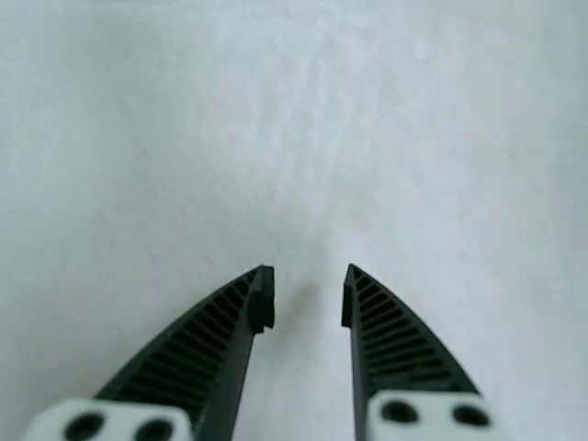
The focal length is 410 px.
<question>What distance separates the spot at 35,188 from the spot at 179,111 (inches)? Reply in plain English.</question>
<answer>From the spot at 35,188 to the spot at 179,111 it is 2.7 in.</answer>
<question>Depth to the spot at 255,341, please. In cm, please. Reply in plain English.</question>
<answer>The z-distance from the camera to the spot at 255,341 is 14.6 cm.</answer>
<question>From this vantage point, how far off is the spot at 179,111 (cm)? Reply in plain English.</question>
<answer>From where the picture was taken, the spot at 179,111 is about 15.9 cm away.</answer>
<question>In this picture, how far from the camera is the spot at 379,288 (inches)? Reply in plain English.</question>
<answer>The estimated depth of the spot at 379,288 from the camera is 4.5 in.</answer>
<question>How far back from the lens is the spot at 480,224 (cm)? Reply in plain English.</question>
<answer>Measured from the camera, the spot at 480,224 is 13.6 cm away.</answer>
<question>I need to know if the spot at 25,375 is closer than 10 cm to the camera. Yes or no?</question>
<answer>no</answer>
